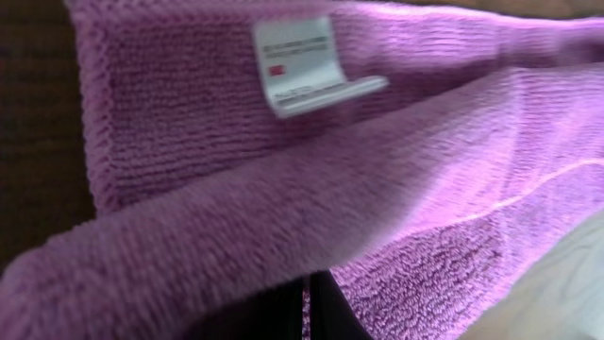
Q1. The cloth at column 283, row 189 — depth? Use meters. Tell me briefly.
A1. It's 0.079 metres away.

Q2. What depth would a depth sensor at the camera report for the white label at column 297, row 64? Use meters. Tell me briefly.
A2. The camera is 0.084 metres from the white label at column 297, row 64.

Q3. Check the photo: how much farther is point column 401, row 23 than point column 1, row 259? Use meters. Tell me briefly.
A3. The gap is 0.039 metres.

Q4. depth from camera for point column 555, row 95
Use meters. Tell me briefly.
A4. Estimated at 0.143 metres.

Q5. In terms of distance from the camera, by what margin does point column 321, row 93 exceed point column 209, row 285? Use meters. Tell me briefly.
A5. Point column 321, row 93 is farther by 0.025 metres.

